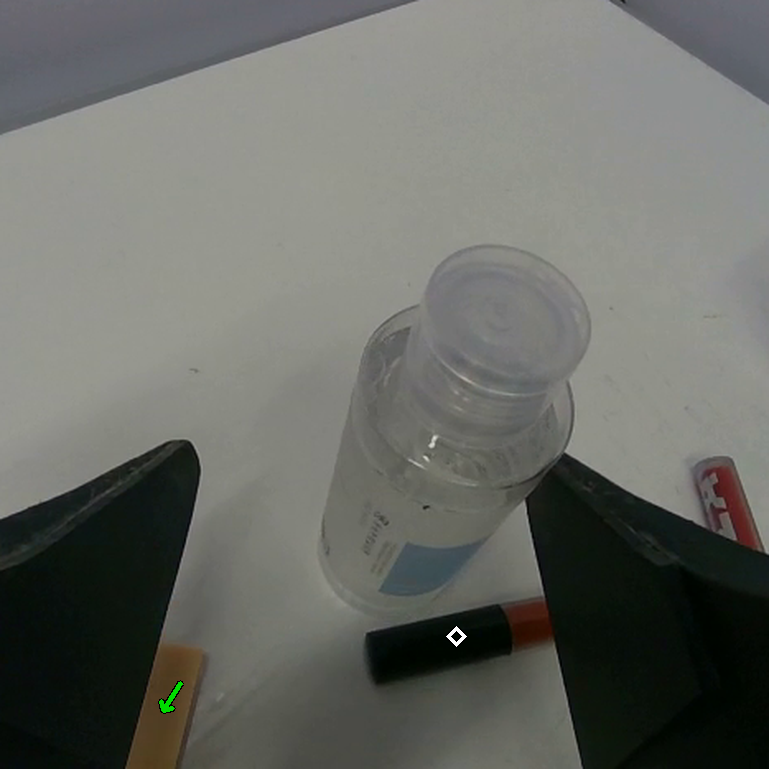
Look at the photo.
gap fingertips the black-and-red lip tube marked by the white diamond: 60 millimeters
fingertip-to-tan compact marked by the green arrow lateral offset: Left by 45 millimeters
